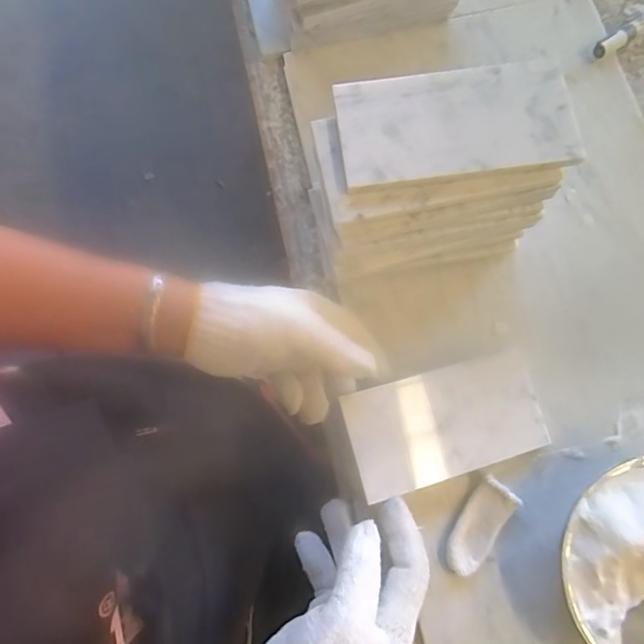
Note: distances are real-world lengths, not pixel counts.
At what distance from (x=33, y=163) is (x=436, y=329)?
142.4 centimetres

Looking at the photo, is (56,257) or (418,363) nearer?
(56,257)

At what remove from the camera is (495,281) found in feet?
1.37

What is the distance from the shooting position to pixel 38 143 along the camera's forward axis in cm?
141.8

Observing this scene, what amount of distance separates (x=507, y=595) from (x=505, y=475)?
85mm

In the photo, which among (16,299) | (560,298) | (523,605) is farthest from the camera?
(560,298)

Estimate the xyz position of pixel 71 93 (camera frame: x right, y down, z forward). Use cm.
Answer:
(-73.3, -66.9, 145.4)

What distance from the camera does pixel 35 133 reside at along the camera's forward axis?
4.671ft

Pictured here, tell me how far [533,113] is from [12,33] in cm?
164.8

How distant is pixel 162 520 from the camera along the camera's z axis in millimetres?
347

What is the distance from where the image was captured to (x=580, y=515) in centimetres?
33.5

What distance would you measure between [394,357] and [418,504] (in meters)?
0.11

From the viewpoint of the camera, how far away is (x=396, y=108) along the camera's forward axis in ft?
1.07

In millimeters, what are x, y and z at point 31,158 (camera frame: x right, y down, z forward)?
(-825, -465, 1411)

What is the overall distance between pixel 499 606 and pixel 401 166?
0.32 metres

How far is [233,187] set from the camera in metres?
1.33

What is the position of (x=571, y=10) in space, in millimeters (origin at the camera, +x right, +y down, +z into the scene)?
(236, -294, 470)

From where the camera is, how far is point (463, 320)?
0.41 m

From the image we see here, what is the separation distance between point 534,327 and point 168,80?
1.50m

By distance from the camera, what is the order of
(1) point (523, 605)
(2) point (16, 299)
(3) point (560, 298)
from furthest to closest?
(3) point (560, 298) > (1) point (523, 605) > (2) point (16, 299)

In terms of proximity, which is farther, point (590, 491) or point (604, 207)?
point (604, 207)

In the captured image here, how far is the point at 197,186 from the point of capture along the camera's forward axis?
4.413 feet

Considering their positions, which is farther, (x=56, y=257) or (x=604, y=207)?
(x=604, y=207)
